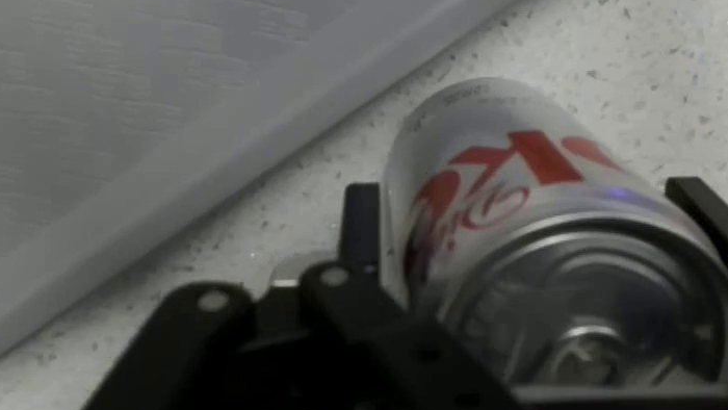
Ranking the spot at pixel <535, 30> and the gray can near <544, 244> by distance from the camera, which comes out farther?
Looks like the spot at pixel <535, 30>.
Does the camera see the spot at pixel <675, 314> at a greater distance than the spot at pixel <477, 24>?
nope
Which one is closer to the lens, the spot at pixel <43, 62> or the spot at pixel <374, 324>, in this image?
the spot at pixel <374, 324>
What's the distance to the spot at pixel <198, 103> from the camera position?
About 21.2 centimeters from the camera.
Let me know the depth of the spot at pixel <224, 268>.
About 23.3 centimeters.
